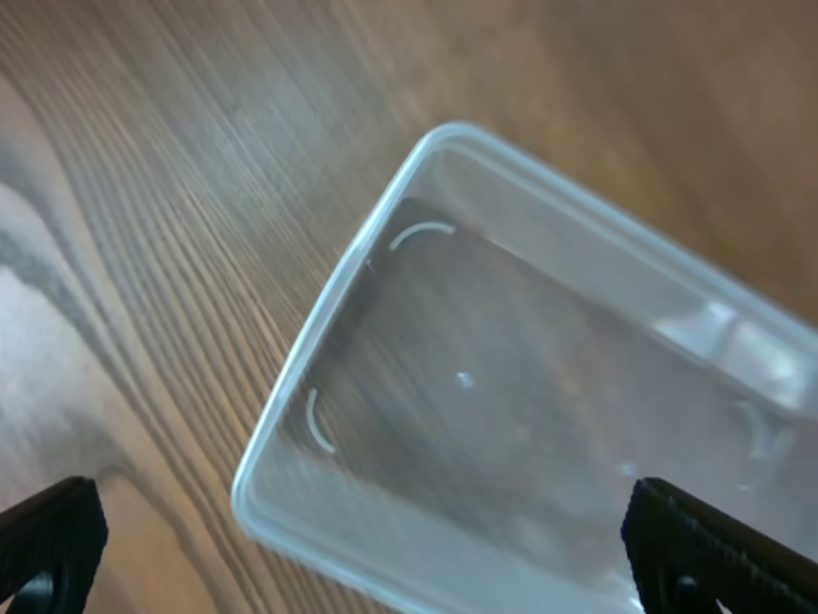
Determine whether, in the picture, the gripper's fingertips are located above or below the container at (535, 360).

Below.

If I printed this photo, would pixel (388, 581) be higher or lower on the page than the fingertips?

Lower.

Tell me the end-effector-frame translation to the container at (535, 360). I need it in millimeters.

Right: 100 millimeters, down: 101 millimeters, forward: 213 millimeters.

